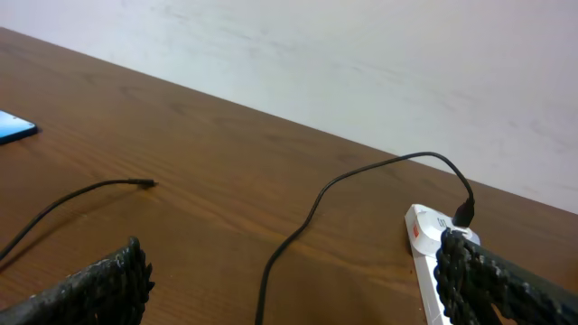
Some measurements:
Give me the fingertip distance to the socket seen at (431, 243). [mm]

Around 286mm, I'd say.

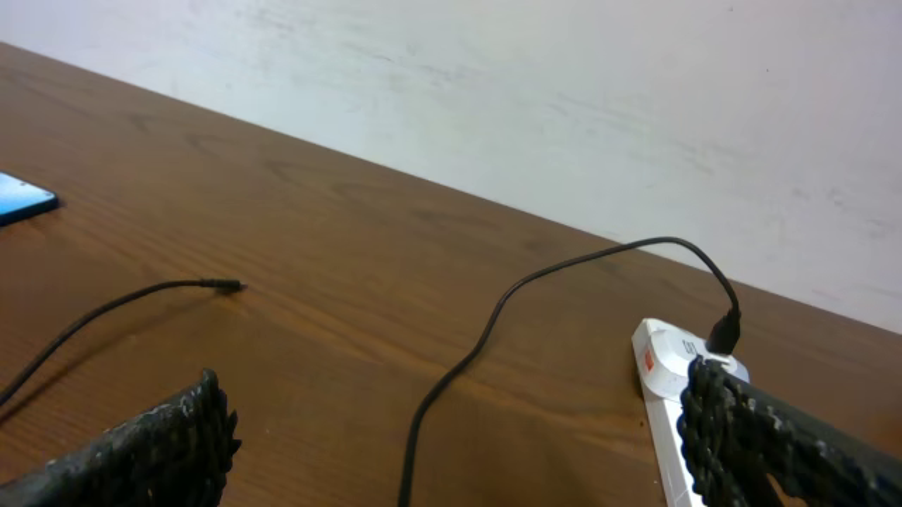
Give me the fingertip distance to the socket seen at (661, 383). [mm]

Around 289mm, I'd say.

